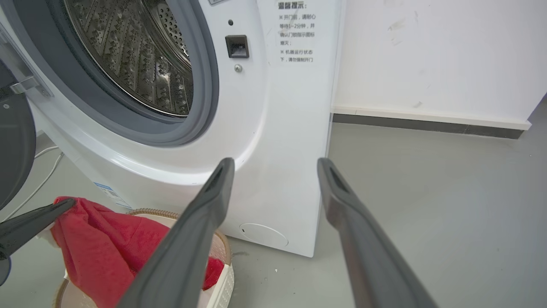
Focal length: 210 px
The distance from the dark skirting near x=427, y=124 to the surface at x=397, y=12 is 0.42m.
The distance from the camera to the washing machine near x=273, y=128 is 0.25m.
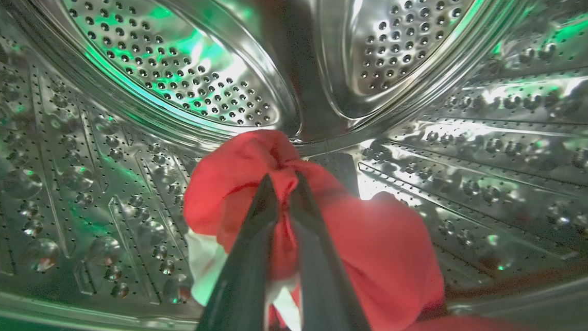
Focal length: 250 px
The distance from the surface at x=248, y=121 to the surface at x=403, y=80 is 0.24m.
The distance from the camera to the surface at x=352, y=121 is 0.40m.
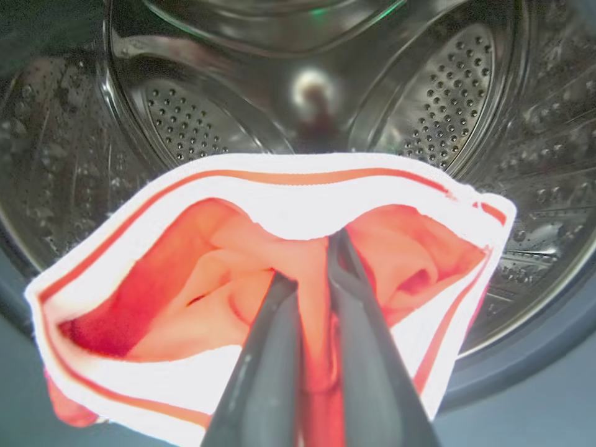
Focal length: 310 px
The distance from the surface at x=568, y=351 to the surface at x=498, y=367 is 0.05m.
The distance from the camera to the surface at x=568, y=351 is 0.15m.
